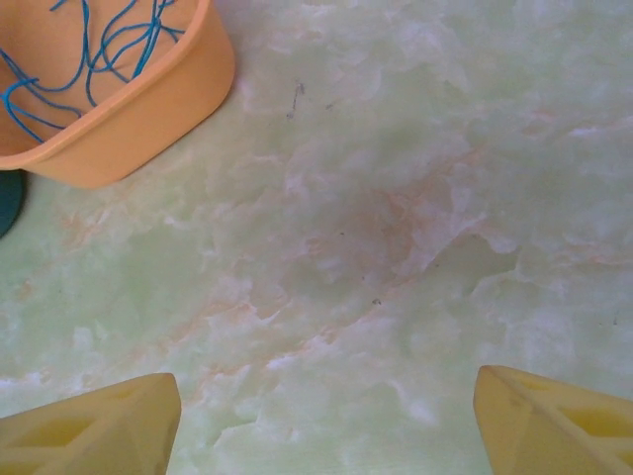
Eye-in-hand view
Question: Depth-wise, how much farther is the spot at pixel x=228, y=201 than the spot at pixel x=508, y=444, in cm? Reply in plain English.
Answer: With the spot at pixel x=508, y=444 set to zero depth, the spot at pixel x=228, y=201 sits at 15.6 cm.

Question: Depth-wise, how much farther is the spot at pixel x=485, y=87 than the spot at pixel x=616, y=356, in cm? Reply in plain English.
Answer: With the spot at pixel x=616, y=356 set to zero depth, the spot at pixel x=485, y=87 sits at 4.3 cm.

Question: Depth-wise, how much farther is the spot at pixel x=275, y=288 than the spot at pixel x=459, y=460, in cm? Reply in plain English.
Answer: With the spot at pixel x=459, y=460 set to zero depth, the spot at pixel x=275, y=288 sits at 3.7 cm.

